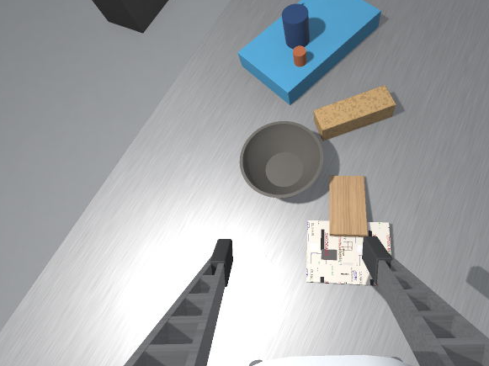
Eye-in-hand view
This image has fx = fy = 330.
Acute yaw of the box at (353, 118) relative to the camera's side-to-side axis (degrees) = 16
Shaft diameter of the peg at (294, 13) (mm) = 33
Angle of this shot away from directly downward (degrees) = 25
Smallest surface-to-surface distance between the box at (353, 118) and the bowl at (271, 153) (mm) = 16
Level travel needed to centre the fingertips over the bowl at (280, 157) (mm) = 131
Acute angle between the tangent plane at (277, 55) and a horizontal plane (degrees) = 0
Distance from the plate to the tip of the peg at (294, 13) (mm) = 43
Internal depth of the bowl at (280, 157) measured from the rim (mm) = 33
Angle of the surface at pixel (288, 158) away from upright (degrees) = 90
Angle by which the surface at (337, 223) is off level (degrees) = 10
